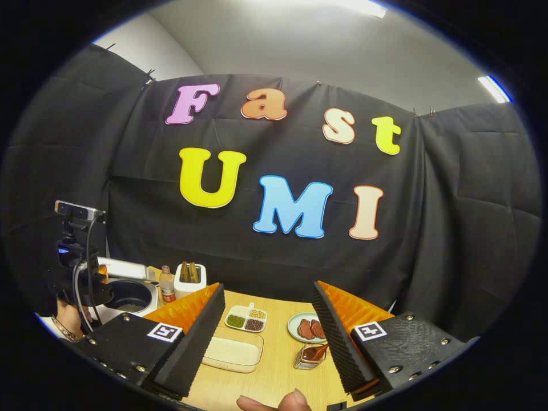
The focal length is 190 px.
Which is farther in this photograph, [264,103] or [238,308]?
[264,103]

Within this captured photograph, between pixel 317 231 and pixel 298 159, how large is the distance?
397 mm

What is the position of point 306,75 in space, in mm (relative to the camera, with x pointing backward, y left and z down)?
(-846, -208, -919)

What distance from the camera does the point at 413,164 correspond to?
825 mm

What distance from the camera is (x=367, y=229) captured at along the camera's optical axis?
84.9 centimetres

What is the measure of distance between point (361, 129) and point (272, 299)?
3.596 ft

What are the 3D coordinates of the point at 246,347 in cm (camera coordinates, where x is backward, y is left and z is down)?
(-43.6, 8.7, 54.6)

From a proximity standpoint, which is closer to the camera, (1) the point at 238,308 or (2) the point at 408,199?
(1) the point at 238,308

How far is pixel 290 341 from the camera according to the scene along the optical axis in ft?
1.621

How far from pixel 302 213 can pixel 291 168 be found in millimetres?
247

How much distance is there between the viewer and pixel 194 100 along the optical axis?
0.762 m

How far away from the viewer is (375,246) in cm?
85.2

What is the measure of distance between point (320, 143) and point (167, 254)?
1023mm

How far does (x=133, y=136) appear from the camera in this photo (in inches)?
28.89

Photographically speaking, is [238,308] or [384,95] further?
[384,95]

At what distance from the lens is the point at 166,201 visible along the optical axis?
80.3cm

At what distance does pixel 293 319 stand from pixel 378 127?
3.907 ft

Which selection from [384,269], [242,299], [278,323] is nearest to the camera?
[278,323]

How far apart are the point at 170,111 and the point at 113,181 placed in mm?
546

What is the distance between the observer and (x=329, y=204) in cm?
84.8

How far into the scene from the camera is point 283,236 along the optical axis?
33.70 inches

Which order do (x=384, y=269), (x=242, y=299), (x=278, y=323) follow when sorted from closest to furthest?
(x=278, y=323) < (x=242, y=299) < (x=384, y=269)

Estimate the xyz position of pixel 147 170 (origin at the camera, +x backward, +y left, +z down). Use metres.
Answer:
(-0.776, 0.659, -0.213)
